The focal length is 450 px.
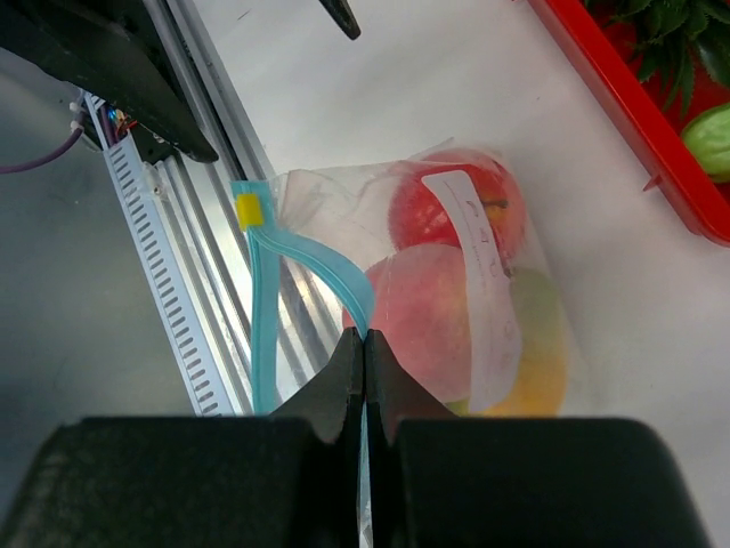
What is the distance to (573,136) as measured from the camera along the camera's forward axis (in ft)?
1.055

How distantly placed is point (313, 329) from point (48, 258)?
0.349m

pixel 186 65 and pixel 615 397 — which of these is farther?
pixel 186 65

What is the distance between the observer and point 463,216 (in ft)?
0.667

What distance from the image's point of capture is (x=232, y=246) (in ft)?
1.371

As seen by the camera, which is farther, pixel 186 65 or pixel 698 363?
pixel 186 65

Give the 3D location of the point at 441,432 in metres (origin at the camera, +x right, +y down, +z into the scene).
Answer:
(0.005, 0.012, 0.034)

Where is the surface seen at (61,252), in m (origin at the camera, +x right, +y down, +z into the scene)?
(-0.349, -0.029, 0.499)

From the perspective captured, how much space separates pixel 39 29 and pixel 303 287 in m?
0.263

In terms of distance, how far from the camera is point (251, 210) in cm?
18.5

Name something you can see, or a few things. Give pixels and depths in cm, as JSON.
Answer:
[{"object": "zipper", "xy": [258, 308], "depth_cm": 20.2}]

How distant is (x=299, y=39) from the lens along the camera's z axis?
1.354 ft

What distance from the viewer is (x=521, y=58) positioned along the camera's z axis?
34.0cm

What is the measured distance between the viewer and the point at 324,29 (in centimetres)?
40.5

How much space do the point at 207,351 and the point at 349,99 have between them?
0.262m

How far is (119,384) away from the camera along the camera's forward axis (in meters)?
0.450

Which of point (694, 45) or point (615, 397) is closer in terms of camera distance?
point (694, 45)

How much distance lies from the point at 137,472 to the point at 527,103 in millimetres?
363
